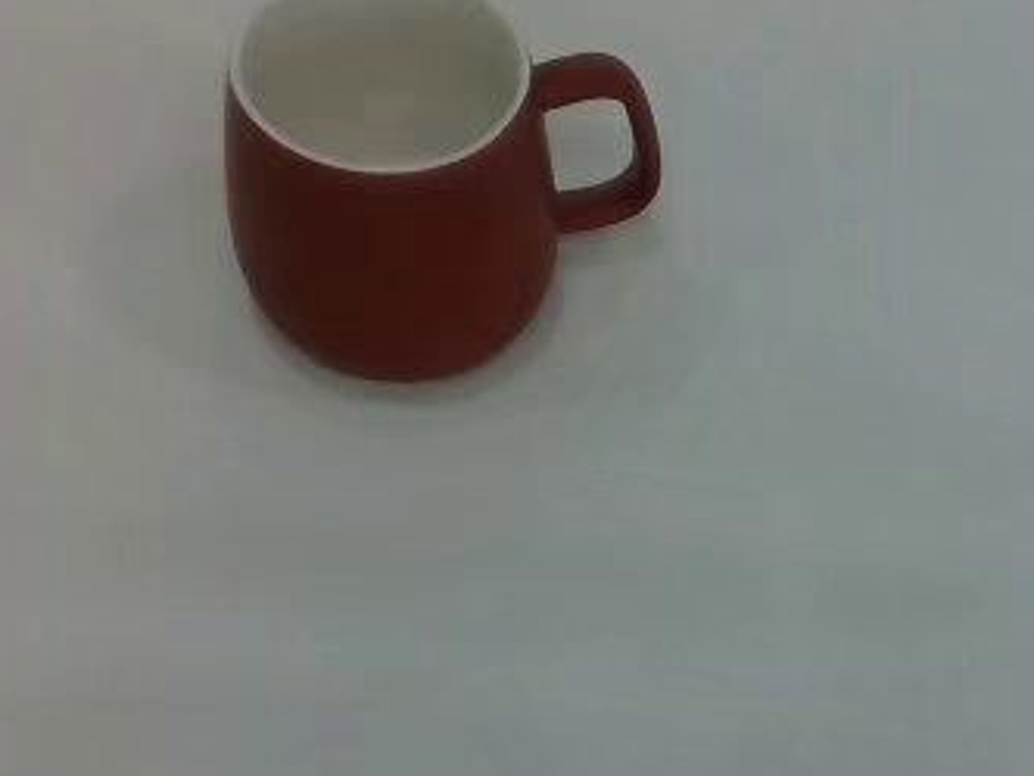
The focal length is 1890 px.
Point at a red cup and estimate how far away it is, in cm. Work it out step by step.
Pixel: (400, 210)
Endpoints: (262, 8), (544, 290)
Size in the image = √((544 - 262)² + (290 - 8)²) = 399 px
Real size ≈ 10.7 cm
Depth = focal length × real size / size in the image = 1890 × 10.7 / 399 = 50.7 cm
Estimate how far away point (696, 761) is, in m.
0.512
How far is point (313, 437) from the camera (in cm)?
54.8
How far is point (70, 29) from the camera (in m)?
0.607
